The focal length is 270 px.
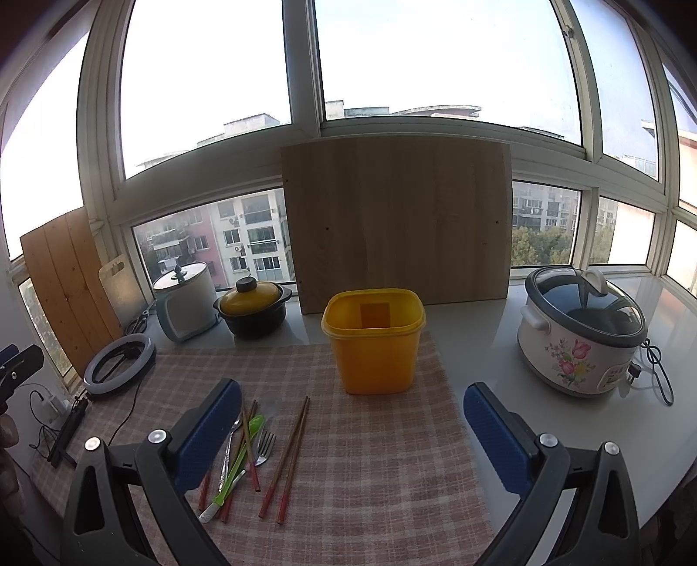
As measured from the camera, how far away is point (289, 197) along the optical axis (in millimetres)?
562

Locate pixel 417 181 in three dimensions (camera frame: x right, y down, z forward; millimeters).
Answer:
(148, -270, 543)

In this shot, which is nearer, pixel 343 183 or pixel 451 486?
pixel 451 486

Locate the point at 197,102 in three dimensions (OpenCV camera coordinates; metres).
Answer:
(-0.417, -0.546, 0.488)

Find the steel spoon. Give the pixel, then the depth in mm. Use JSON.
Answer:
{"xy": [224, 471], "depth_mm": 297}

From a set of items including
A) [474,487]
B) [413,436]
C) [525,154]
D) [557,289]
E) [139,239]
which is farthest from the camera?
[139,239]

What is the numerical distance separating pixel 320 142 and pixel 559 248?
84.0cm

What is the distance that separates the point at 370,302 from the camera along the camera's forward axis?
44.8cm

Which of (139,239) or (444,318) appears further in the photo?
(139,239)

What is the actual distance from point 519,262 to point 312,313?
0.675 m

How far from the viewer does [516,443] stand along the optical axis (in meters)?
0.065

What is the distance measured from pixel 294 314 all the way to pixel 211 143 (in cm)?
51.5

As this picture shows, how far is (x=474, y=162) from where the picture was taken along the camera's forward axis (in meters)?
0.516

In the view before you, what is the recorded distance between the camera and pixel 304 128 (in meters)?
0.519

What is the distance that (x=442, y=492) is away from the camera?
25.8cm

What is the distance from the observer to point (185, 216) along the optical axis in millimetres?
688

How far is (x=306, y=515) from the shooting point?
0.249 meters

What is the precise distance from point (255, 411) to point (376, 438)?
205mm

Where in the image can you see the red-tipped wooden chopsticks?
[204, 489]
